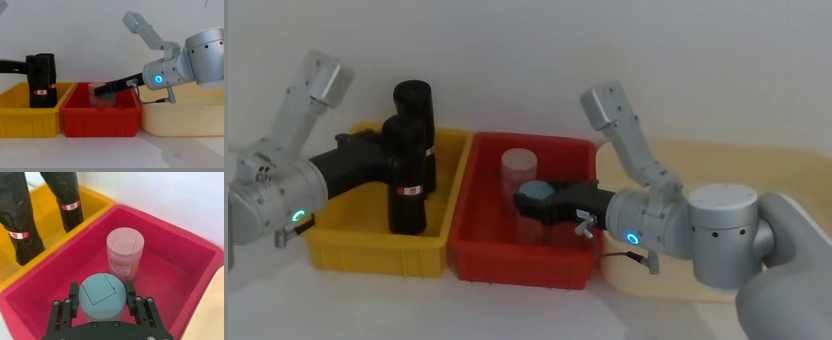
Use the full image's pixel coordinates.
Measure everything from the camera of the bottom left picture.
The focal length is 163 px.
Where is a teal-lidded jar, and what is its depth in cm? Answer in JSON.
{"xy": [101, 301], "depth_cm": 14.7}
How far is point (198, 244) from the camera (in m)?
0.221
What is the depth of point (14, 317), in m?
0.175
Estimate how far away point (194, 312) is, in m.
0.155
